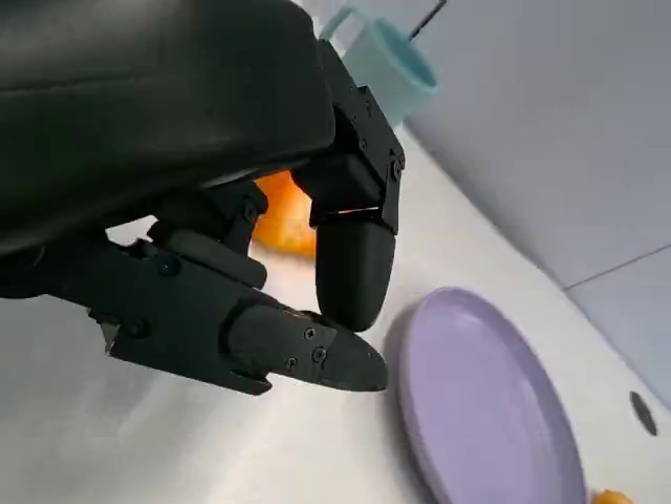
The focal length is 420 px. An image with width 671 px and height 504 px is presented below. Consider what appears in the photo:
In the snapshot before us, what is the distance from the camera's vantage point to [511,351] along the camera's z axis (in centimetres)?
37.6

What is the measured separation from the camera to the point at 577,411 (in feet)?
1.383

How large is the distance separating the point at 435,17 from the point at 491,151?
16.9 centimetres

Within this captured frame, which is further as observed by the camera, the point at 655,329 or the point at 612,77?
the point at 655,329

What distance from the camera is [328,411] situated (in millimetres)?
234

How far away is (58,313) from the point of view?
0.573 feet

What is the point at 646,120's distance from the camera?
1.440 feet

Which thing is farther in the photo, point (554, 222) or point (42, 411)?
point (554, 222)

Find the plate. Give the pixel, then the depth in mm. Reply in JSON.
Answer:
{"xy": [481, 410], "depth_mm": 316}

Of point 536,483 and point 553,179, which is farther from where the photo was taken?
point 553,179

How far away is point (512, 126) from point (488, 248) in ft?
0.488

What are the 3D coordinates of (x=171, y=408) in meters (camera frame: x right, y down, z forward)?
(-0.076, 0.070, 0.184)

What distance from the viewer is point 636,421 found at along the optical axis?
0.508 metres

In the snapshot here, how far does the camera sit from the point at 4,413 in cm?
14.8

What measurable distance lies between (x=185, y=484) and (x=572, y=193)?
51.3 cm

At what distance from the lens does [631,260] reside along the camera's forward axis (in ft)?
1.713

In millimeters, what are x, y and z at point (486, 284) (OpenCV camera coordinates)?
(154, 32, 436)

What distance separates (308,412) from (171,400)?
0.243 feet
